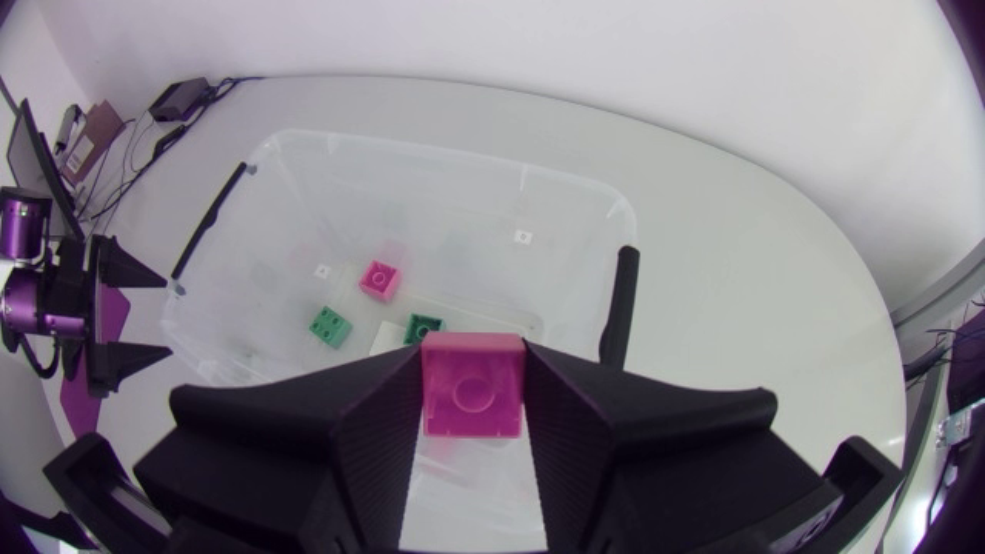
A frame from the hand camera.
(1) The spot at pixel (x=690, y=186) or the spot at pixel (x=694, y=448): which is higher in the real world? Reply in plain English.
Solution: The one that's higher is the spot at pixel (x=694, y=448).
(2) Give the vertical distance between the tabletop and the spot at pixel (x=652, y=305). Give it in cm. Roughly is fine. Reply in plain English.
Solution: Relative to the tabletop, the height of the spot at pixel (x=652, y=305) is 0 centimeters.
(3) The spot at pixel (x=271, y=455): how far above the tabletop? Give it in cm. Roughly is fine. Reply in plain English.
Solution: Relative to the tabletop, the height of the spot at pixel (x=271, y=455) is 29 centimeters.
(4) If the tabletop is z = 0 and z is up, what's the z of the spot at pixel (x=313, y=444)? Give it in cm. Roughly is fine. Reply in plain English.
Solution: Relative to the tabletop, the height of the spot at pixel (x=313, y=444) is 29 centimeters.
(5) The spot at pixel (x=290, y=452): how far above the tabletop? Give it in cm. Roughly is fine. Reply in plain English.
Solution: Relative to the tabletop, the height of the spot at pixel (x=290, y=452) is 29 centimeters.
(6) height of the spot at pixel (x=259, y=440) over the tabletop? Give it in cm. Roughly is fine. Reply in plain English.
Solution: Relative to the tabletop, the height of the spot at pixel (x=259, y=440) is 29 centimeters.
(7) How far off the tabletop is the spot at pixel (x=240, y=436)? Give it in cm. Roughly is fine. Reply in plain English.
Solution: Measured up from the tabletop, the spot at pixel (x=240, y=436) is at 29 centimeters.
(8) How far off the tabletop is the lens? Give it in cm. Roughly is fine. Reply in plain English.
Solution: The camera is 33 centimeters above the tabletop.
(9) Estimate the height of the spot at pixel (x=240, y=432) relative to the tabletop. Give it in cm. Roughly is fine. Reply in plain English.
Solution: Relative to the tabletop, the height of the spot at pixel (x=240, y=432) is 29 centimeters.
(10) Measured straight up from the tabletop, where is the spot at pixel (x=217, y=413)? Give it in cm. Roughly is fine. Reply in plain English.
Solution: Relative to the tabletop, the height of the spot at pixel (x=217, y=413) is 29 centimeters.
